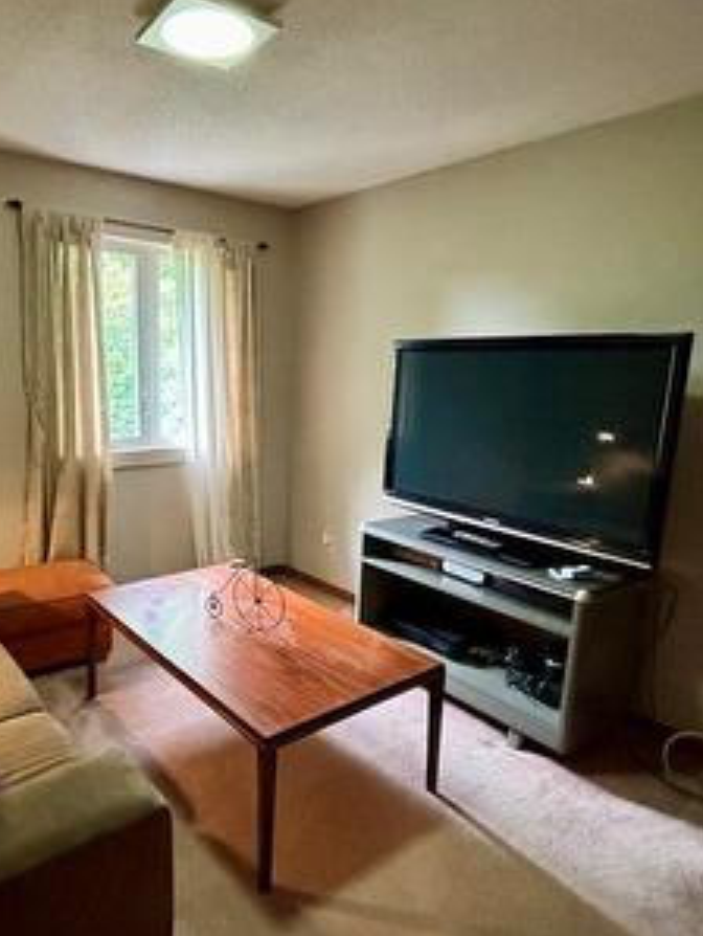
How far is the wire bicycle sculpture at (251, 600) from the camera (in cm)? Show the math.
Edge pixels: (205, 602), (285, 602)
Physical size ≈ 30.8 cm
Size in pixels = 285 − 205 = 80 px
Focal length ≈ 660 px
Depth = focal length × physical size / size in pixels = 660 × 30.8 / 80 = 254.1 cm
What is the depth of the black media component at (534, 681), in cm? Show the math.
Edge pixels: (504, 673), (564, 673)
Physical size ≈ 22.6 cm
Size in pixels = 564 − 504 = 60 px
Depth = focal length × physical size / size in pixels = 660 × 22.6 / 60 = 248.6 cm
